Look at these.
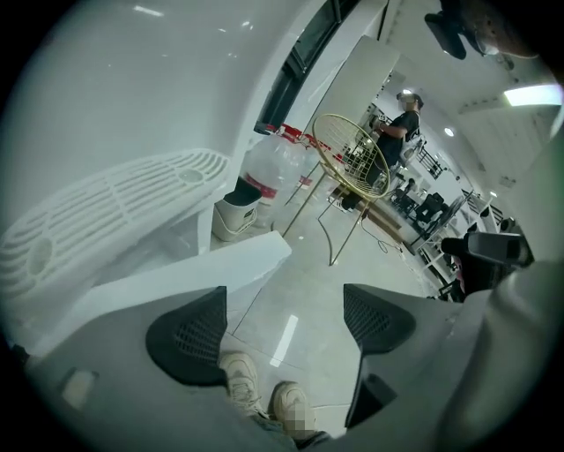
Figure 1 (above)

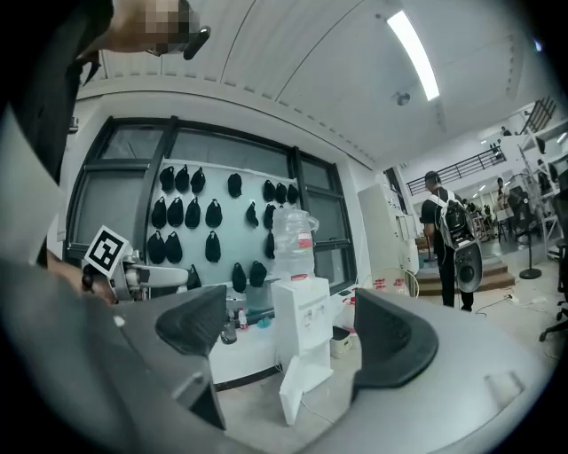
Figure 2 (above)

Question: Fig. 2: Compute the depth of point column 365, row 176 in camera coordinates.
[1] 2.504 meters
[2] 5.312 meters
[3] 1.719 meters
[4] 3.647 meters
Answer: 1

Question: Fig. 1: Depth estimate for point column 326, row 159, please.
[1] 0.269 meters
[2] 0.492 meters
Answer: 2

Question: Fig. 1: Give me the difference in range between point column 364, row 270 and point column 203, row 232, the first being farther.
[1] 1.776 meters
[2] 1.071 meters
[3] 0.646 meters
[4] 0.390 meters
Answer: 3

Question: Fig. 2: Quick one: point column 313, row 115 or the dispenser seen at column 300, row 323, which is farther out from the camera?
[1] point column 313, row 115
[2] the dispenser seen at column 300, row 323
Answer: 1

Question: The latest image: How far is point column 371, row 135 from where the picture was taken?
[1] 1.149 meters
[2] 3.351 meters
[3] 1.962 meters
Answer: 3

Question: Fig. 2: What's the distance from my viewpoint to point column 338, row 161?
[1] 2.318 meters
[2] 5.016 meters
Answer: 1

